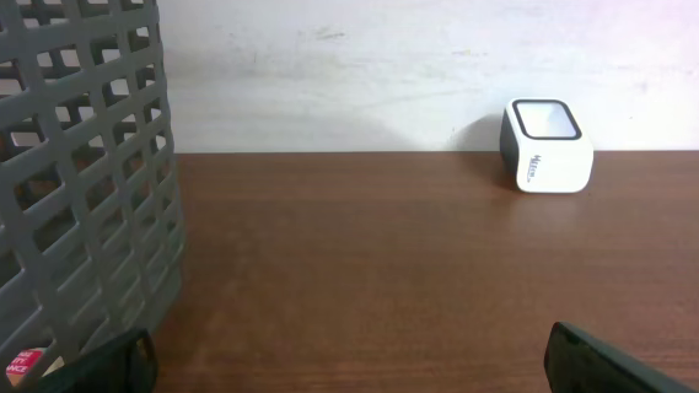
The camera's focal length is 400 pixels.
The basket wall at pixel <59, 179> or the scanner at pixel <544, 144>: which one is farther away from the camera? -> scanner
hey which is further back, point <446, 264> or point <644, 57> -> point <644, 57>
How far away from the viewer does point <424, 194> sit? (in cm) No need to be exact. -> 51
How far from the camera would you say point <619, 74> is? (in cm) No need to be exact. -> 57
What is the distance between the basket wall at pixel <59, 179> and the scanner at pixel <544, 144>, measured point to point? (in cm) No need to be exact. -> 48
